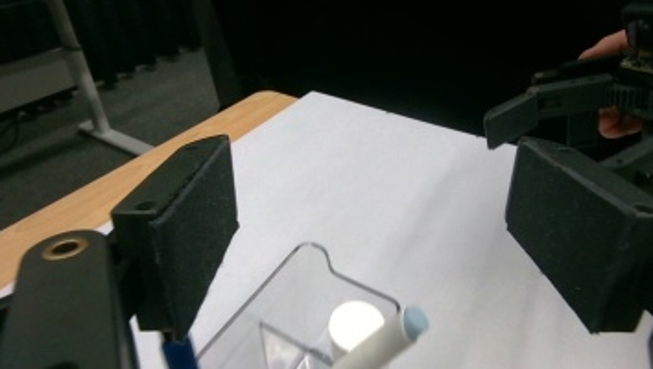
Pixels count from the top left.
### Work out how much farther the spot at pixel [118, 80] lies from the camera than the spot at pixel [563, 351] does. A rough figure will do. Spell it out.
Seven feet.

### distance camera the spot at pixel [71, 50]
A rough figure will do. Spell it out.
Five feet.

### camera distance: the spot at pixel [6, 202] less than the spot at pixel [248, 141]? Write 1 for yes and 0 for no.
0

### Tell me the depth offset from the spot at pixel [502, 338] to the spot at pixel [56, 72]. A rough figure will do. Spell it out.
Four feet.

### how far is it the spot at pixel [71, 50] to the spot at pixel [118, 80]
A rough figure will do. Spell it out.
Three feet.

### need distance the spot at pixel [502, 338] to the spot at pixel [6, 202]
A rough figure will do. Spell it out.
Six feet.

